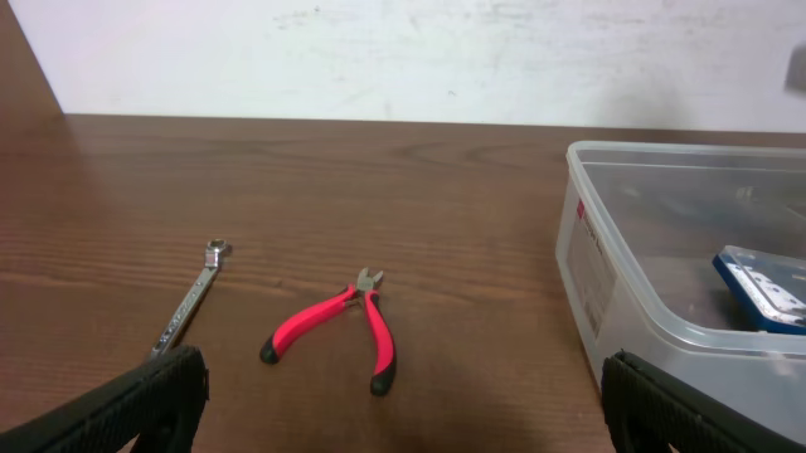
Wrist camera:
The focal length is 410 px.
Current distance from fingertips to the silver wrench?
Approximately 294 millimetres.
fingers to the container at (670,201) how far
Approximately 314 millimetres.
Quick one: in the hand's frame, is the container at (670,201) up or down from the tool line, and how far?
Down by 52 millimetres.
